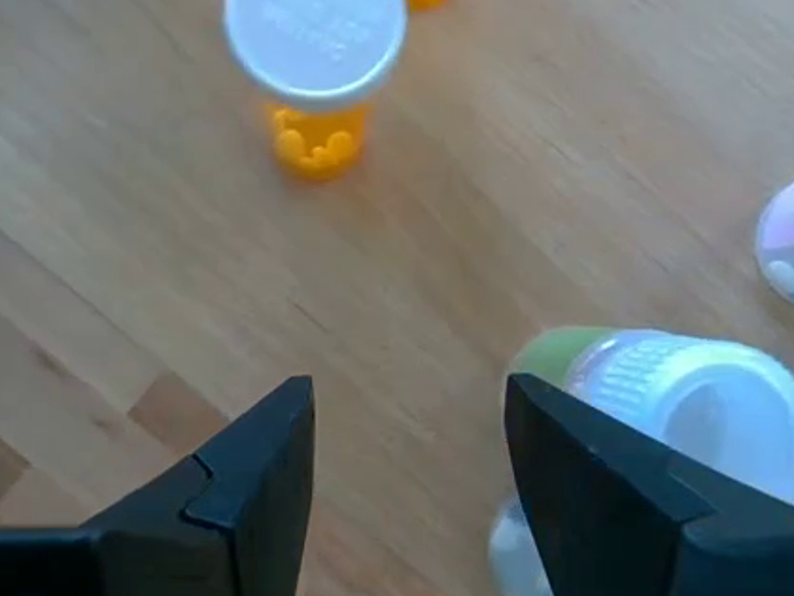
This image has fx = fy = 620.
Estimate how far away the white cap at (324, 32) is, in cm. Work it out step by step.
Actual span: about 2.5 cm
Opposite edges: (227, 32), (403, 32)
Span in pixels = 403 - 227 = 176 px
Distance from the camera = focal length * actual span / span in pixels = 620 * 2.5 / 176 = 8.8 cm
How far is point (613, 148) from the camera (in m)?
0.15
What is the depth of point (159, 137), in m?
0.15
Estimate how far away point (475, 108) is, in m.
0.15
